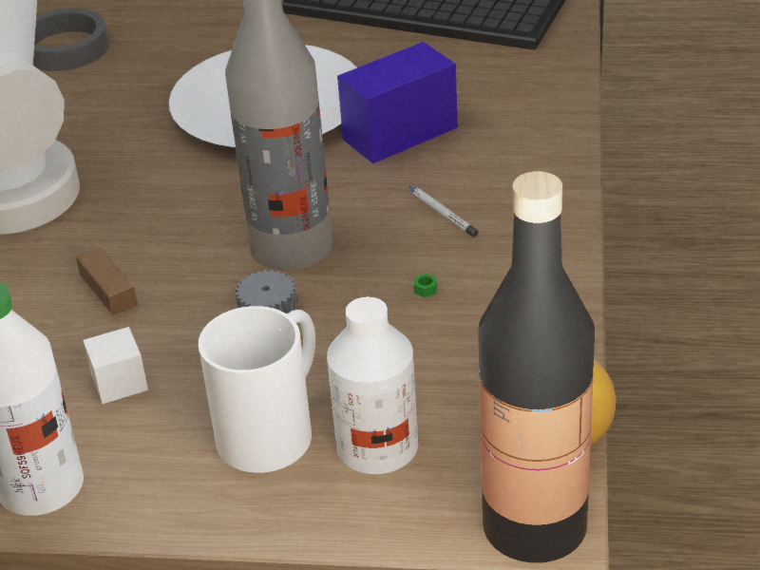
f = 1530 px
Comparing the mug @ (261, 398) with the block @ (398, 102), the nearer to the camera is the mug.
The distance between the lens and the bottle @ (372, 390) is 1108mm.
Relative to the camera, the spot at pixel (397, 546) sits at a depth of 1105mm.
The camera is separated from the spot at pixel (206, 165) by 1502mm.
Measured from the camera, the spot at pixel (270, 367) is 1109mm away.
